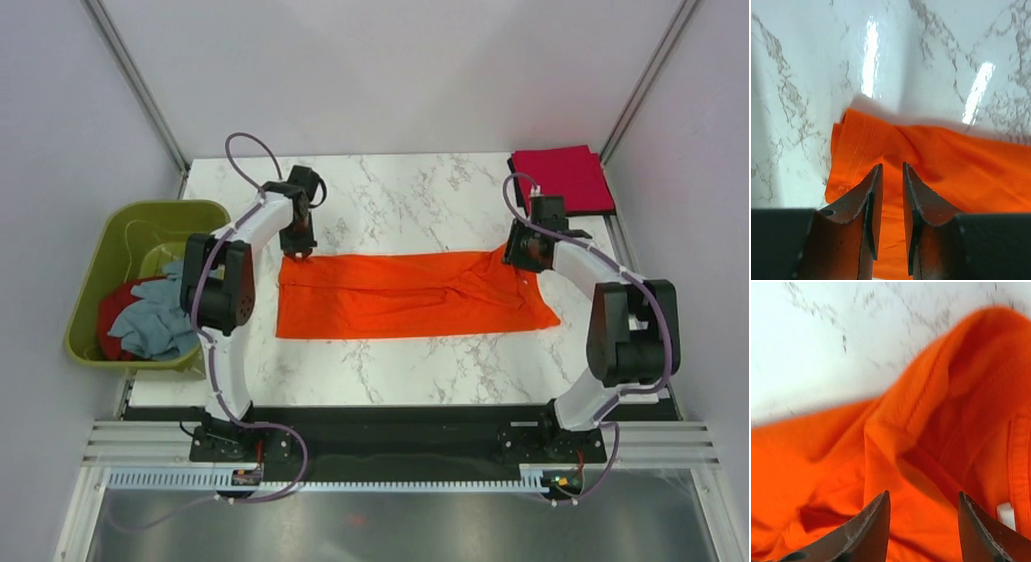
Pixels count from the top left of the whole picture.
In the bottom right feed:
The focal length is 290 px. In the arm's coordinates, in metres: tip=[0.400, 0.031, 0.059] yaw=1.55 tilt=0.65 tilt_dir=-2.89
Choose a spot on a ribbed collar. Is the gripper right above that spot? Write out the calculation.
Ribbed collar: pixel (1019, 456)
Spot straight below the gripper: (928, 492)
Error right in the picture ≈ 0.051 m
Error up in the picture ≈ 0.015 m
Picture right, in the arm's axes = (cos(yaw), sin(yaw)) = (cos(1.55), sin(1.55)) = (0.021, 1.000)
Picture up, in the arm's axes = (-sin(yaw), cos(yaw)) = (-1.000, 0.021)
Move = error right × picture right + error up × picture up = 0.051 × (0.021, 1.000) + 0.015 × (-1.000, 0.021) = (-0.014, 0.051) m
Goal = tip + move = (0.400, 0.031) + (-0.014, 0.051) = (0.386, 0.082) m
Distance to move = √((-0.014)² + 0.051²) = 0.053 m
Lined up (within 0.02 m)? 0.053 ≥ 0.02, so no
